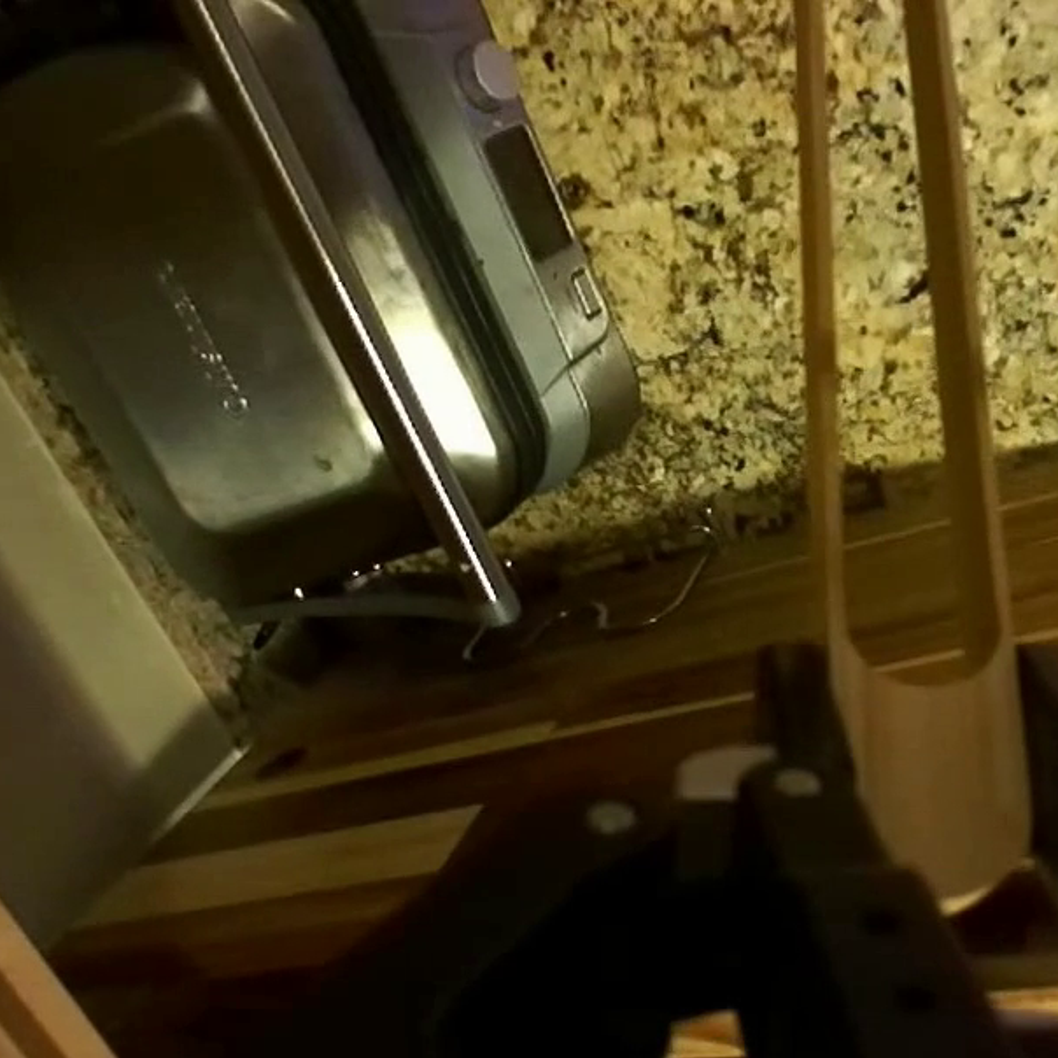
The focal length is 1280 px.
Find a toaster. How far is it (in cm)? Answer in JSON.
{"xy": [338, 382], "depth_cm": 61.7}
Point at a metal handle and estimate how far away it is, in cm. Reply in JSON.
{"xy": [330, 277], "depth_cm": 55.3}
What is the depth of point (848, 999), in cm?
8.9
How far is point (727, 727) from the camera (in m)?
0.559
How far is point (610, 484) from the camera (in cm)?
78.2
